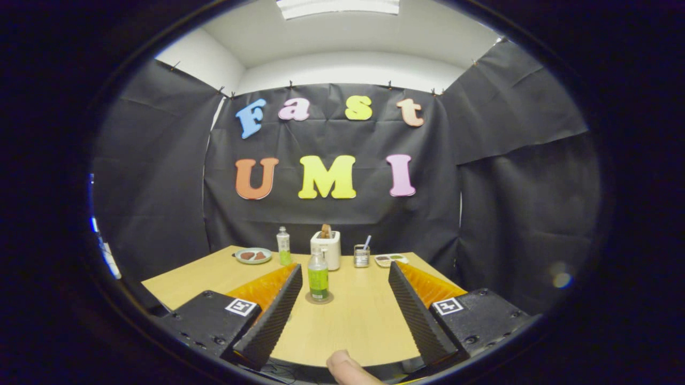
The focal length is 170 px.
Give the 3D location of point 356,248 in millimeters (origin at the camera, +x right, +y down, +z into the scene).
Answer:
(50, 319, 880)

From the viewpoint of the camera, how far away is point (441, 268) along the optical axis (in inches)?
38.30

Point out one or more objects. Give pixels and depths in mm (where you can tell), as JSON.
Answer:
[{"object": "green-labelled bottle", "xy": [318, 278], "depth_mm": 467}, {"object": "coaster", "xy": [319, 299], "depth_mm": 459}, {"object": "white toaster", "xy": [330, 247], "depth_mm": 715}, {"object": "small holder", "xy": [362, 256], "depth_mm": 774}, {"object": "tray", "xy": [388, 259]}, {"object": "plate", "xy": [253, 255], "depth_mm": 779}]

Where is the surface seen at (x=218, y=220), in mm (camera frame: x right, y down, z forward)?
(-928, 199, 974)

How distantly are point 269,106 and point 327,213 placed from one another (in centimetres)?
103.4

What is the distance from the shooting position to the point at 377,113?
1.07 meters

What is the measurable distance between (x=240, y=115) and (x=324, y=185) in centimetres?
97.7

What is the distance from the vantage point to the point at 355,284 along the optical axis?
57.7cm

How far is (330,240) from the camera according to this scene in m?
0.73

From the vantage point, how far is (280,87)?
3.467 feet

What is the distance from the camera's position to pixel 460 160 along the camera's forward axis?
94.9cm

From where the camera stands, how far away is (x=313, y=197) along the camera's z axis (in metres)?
1.02

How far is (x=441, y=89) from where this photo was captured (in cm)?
105.5

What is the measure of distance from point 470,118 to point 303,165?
114.8 cm

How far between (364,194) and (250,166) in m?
0.79
